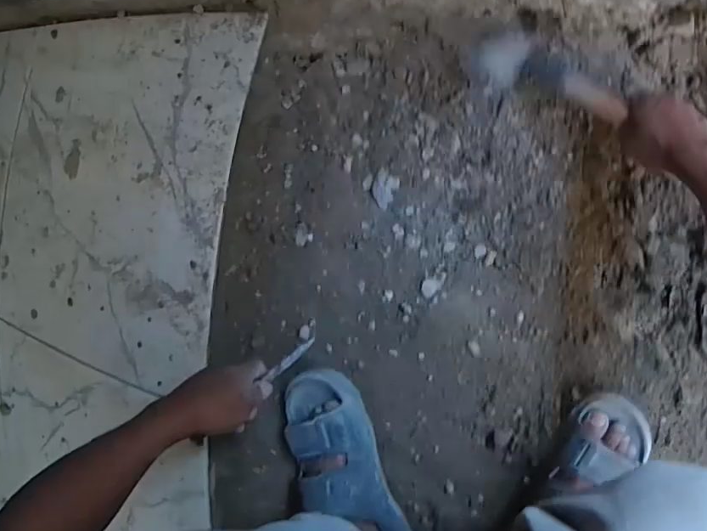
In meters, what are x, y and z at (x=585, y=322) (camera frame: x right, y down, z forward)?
(0.257, 0.067, 0.544)

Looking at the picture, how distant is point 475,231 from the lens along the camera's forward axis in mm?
580

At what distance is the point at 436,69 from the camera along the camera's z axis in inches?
23.11

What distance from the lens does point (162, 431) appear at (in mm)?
435

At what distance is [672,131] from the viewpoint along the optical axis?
1.287 ft

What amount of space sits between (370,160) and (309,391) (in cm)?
28.1

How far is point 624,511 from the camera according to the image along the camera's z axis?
0.664 ft

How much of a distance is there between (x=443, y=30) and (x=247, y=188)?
0.313 metres

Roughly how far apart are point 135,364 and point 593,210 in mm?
636

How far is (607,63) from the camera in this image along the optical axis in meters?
0.515

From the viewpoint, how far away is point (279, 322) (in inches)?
25.93

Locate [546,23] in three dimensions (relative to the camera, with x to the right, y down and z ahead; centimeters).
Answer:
(20.8, -27.8, 51.9)

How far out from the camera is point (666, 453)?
524 millimetres

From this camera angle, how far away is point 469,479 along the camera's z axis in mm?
588

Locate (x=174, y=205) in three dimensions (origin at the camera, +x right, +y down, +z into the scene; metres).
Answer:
(-0.239, -0.072, 0.654)

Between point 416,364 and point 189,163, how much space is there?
1.241 ft

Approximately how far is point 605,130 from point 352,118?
30.4cm
